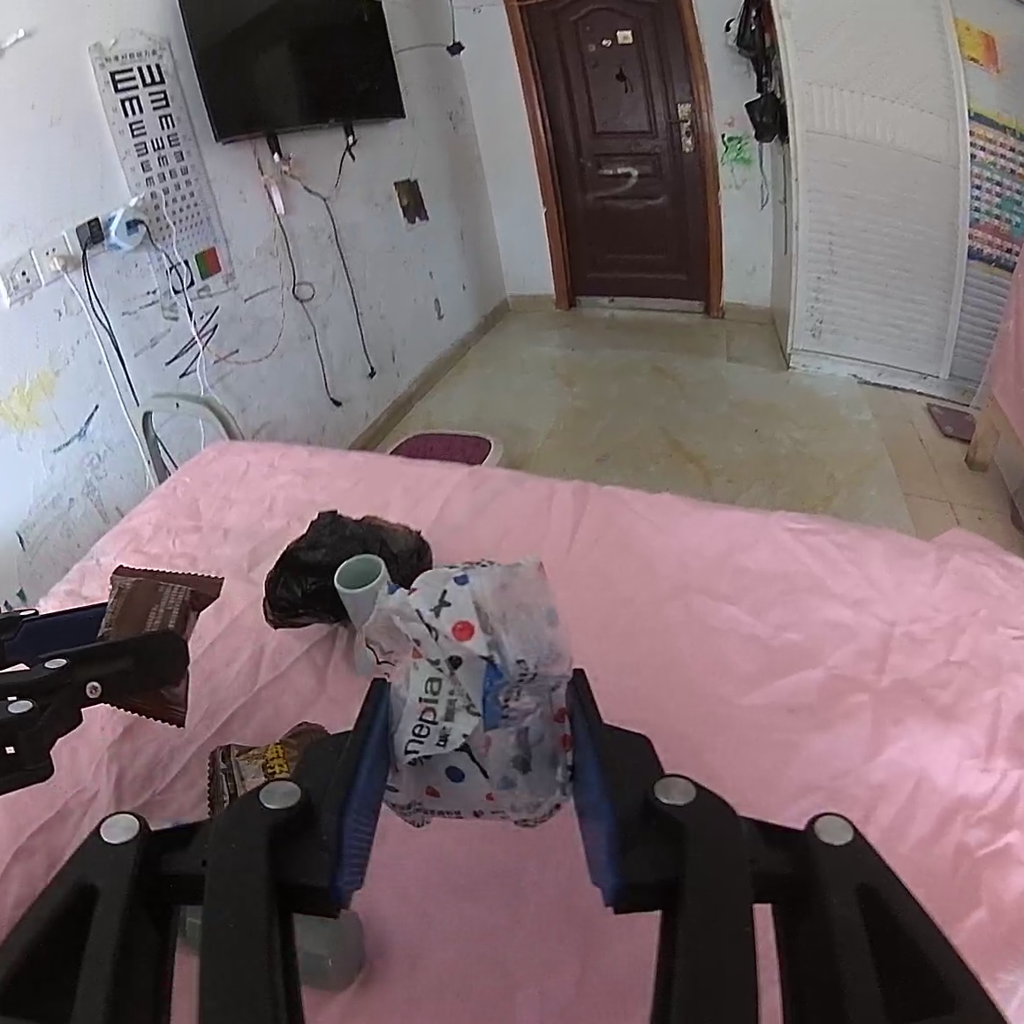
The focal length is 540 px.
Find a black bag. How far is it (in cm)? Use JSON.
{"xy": [302, 595], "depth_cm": 20.3}
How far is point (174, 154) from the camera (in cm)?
86.9
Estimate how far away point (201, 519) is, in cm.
32.2
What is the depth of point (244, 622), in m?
0.246
